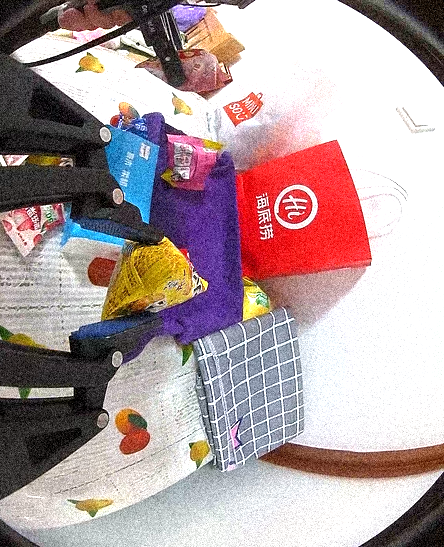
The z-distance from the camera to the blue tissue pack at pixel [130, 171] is 20.3 cm.
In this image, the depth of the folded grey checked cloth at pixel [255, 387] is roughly 37.1 cm.
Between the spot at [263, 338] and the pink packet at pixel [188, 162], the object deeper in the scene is the spot at [263, 338].
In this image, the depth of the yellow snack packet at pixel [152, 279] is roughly 9.7 cm.
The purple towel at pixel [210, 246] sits 38.4 cm from the camera.
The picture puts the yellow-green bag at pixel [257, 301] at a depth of 40.5 cm.
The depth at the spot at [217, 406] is 30.5 cm.
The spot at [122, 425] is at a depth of 20.3 cm.
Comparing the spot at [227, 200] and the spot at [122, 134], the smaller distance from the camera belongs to the spot at [122, 134].
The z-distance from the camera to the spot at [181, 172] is 29.7 cm.
